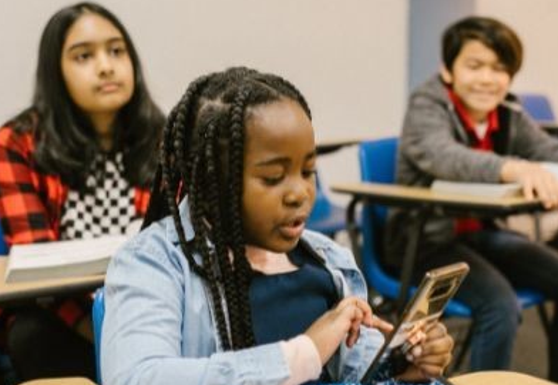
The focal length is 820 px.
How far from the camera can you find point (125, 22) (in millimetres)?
3531

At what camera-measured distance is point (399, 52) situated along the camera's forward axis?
4.31 m

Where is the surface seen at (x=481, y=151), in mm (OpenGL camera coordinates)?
(627, 125, -2534)

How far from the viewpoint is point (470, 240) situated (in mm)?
2575

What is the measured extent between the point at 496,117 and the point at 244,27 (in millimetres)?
1450

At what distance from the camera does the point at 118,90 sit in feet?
6.94

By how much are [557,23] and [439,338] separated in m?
4.16

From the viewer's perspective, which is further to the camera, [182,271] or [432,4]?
[432,4]

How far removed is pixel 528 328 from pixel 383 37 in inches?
64.6

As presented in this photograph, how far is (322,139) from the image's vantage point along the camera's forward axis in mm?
3984

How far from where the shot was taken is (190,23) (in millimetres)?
3683

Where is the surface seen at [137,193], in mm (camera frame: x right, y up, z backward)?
(-359, -3, -2110)

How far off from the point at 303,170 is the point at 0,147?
1.18 meters

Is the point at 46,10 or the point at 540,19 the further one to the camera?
the point at 540,19

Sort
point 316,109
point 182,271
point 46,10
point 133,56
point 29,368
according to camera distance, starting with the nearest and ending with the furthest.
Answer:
1. point 182,271
2. point 29,368
3. point 133,56
4. point 46,10
5. point 316,109

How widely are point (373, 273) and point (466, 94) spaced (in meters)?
0.65

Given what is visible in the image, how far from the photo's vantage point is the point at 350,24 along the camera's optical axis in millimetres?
4127

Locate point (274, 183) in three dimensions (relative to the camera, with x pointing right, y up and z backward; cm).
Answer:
(-1, 1, -110)

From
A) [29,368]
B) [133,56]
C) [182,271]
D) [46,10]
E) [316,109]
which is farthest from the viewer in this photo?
[316,109]

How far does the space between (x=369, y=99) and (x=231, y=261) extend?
319 cm

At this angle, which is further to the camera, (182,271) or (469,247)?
(469,247)

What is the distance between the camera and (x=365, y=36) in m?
4.18

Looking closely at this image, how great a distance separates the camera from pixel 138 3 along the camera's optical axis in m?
3.55
